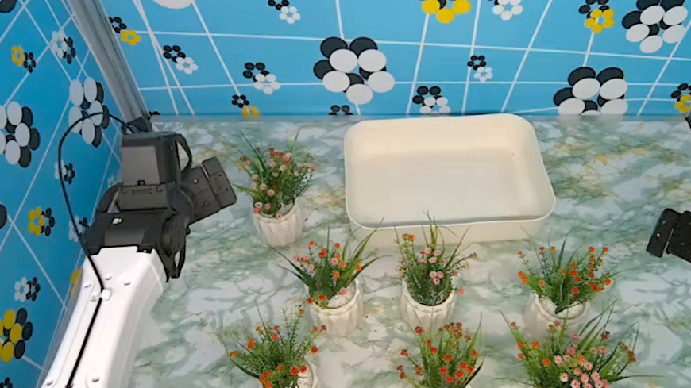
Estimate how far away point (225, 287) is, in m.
0.987
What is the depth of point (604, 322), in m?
0.807
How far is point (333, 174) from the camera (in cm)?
113.6
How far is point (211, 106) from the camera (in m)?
1.257
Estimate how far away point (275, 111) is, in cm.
123.2
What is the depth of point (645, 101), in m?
1.239
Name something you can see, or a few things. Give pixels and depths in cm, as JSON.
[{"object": "front left potted gypsophila", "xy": [281, 358], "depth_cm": 78.7}, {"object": "middle centre potted gypsophila", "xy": [430, 266], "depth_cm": 85.9}, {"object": "middle left potted gypsophila", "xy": [330, 271], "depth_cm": 85.0}, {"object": "front right pink potted gypsophila", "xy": [573, 373], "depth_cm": 73.4}, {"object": "front centre potted gypsophila", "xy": [444, 366], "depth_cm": 74.4}, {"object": "white plastic storage box", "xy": [485, 176], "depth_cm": 115.1}]
